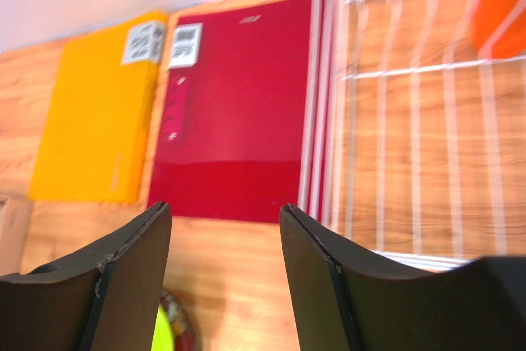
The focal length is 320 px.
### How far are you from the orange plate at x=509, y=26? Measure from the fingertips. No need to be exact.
approx. 12 in

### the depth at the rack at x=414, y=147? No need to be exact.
approx. 13 in

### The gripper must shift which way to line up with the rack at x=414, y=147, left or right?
right

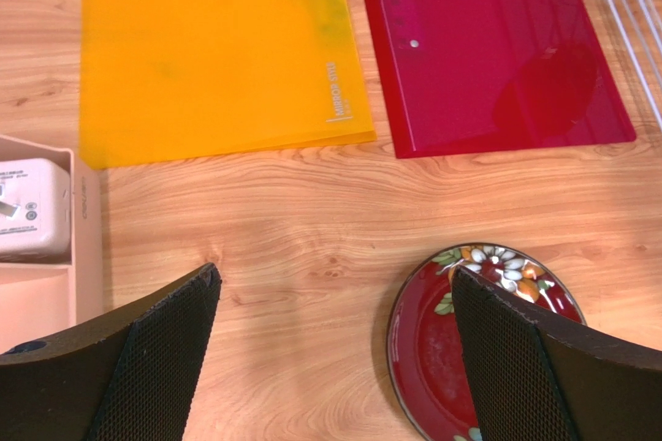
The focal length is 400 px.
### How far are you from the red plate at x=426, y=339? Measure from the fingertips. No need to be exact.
approx. 7 in

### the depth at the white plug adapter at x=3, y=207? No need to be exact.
approx. 9 in

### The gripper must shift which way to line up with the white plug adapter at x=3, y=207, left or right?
left

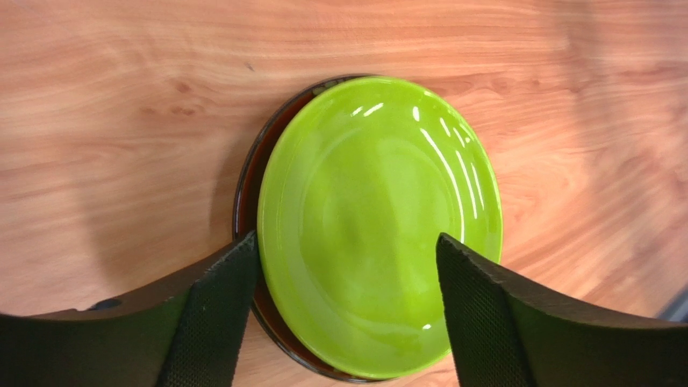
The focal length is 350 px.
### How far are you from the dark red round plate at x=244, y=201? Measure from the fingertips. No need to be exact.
approx. 2 in

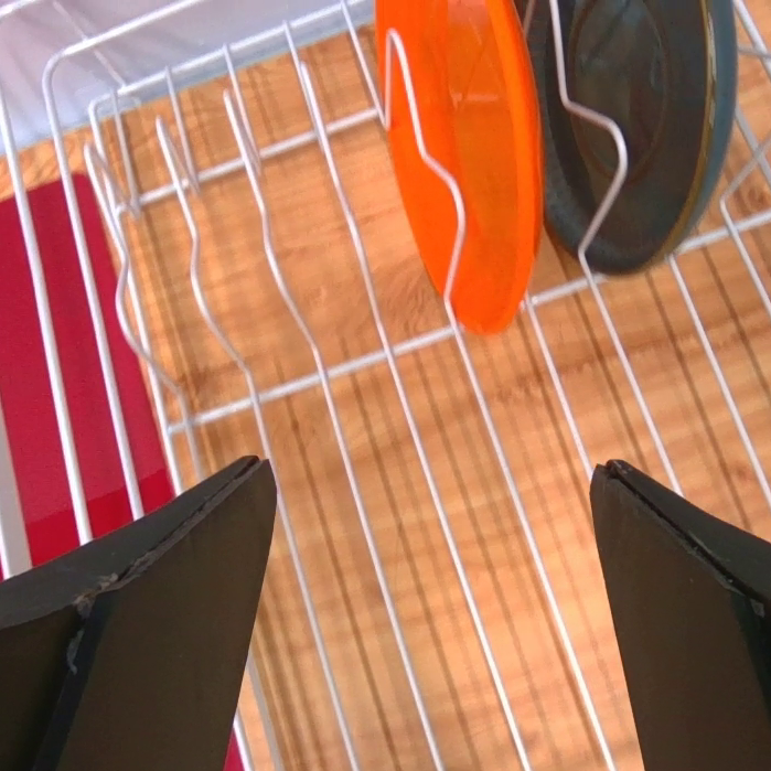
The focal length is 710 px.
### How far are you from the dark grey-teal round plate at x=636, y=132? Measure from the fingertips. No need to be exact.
approx. 6 in

